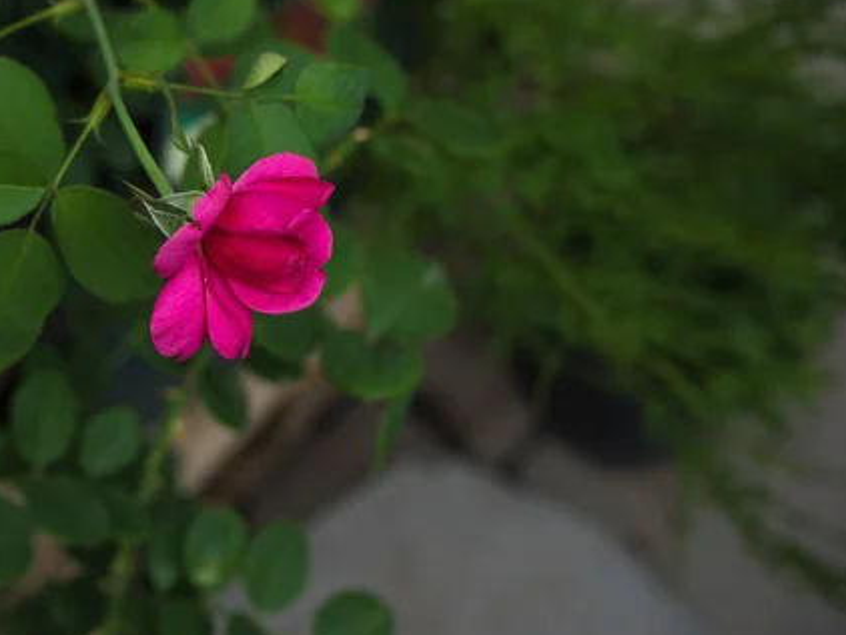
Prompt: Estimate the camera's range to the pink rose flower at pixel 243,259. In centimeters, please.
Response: Estimated at 37.8 cm.

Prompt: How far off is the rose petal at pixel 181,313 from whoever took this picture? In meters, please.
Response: I'd estimate 0.378 m.

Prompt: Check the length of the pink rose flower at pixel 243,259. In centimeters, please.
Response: 5.7 cm or so.

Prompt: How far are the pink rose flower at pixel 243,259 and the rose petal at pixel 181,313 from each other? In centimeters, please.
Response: They're about 1.9 cm apart.

